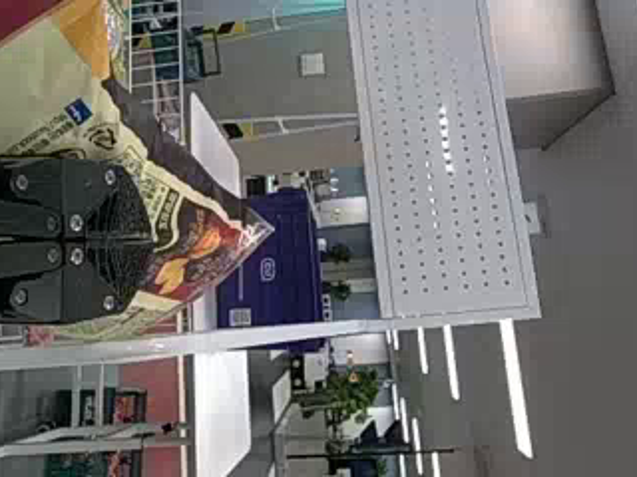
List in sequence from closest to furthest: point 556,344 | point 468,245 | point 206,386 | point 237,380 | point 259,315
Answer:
point 468,245 → point 206,386 → point 259,315 → point 237,380 → point 556,344

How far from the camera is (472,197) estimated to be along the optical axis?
56.9cm

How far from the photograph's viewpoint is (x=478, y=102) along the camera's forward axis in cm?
59.1

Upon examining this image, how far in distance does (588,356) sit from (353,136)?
1.95 metres

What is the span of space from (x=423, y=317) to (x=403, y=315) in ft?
0.08

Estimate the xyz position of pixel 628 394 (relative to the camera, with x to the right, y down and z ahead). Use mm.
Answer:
(1626, 824, 2345)

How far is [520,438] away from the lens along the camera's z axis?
3.55 metres

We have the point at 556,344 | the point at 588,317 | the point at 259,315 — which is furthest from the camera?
the point at 556,344

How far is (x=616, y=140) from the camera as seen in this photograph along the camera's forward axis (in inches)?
90.51

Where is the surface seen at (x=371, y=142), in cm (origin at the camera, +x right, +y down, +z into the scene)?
(7.0, -12.9, 58.2)

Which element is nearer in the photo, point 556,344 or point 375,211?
point 375,211

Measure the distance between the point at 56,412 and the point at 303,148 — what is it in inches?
76.44

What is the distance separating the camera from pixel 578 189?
2.66 meters

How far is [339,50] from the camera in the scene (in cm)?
240.8

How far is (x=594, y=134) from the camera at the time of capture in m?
2.47

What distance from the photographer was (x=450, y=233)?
1.834 ft

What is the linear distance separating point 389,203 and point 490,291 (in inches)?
6.53

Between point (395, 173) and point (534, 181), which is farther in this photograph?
point (534, 181)

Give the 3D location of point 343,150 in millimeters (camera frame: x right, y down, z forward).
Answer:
(160, -584, 2863)

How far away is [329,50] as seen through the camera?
2413mm

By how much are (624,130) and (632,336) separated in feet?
3.46

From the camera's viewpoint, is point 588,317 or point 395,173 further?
point 588,317

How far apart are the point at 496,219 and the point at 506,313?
0.12 metres
